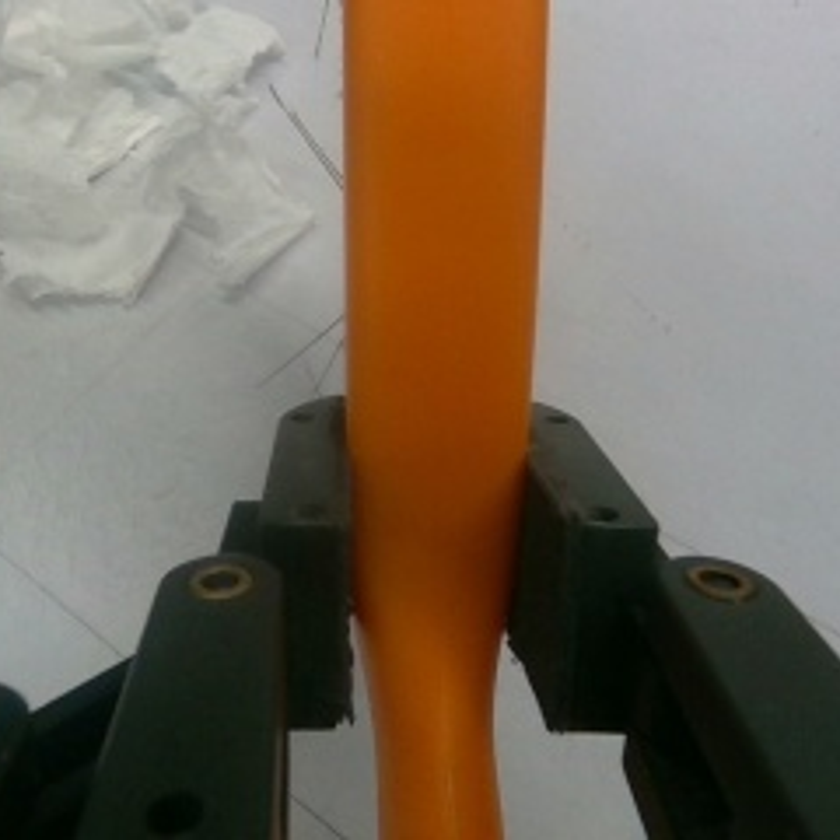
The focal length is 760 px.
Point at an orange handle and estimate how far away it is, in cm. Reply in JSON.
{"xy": [446, 57], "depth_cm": 7.8}
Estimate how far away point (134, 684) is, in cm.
5.8
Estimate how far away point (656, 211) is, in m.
0.226
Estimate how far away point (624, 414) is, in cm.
19.0
